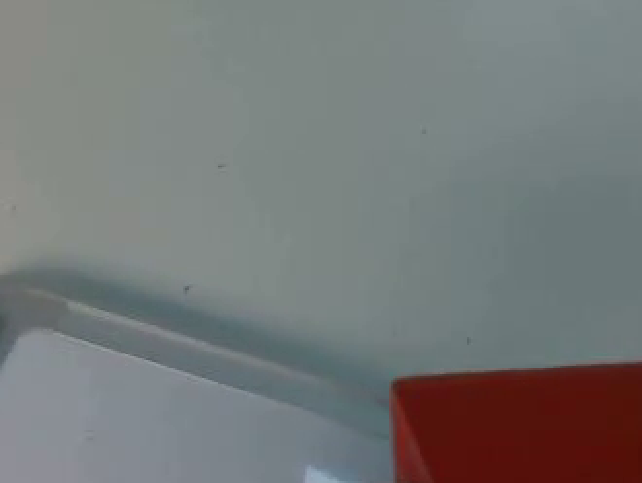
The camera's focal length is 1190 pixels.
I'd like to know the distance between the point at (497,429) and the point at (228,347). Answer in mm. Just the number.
196
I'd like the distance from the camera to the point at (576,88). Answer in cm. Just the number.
45.1
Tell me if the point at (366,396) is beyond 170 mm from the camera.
Yes.
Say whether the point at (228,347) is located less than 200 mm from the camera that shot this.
No.
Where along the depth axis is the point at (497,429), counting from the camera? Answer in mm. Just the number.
121
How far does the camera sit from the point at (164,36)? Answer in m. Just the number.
0.424
